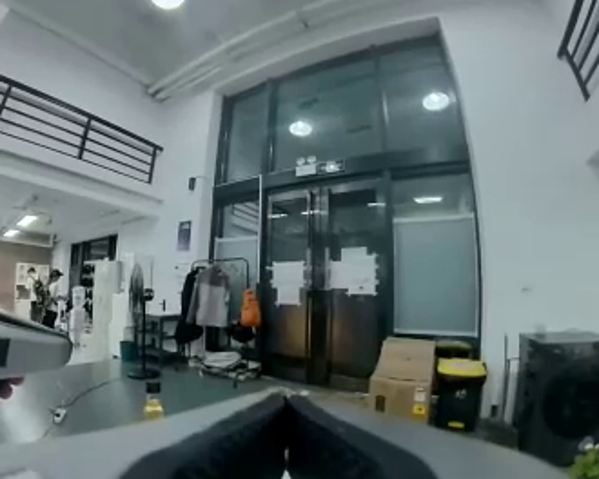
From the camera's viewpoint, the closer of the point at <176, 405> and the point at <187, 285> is the point at <176, 405>.
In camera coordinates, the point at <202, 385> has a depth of 2.70 m.
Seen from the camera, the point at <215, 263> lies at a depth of 3.51 m.
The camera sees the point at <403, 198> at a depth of 2.91 m.
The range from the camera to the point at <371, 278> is 2.88 m.
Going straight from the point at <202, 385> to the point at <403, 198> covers 3.08 m.
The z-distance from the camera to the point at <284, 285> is 3.32 m.
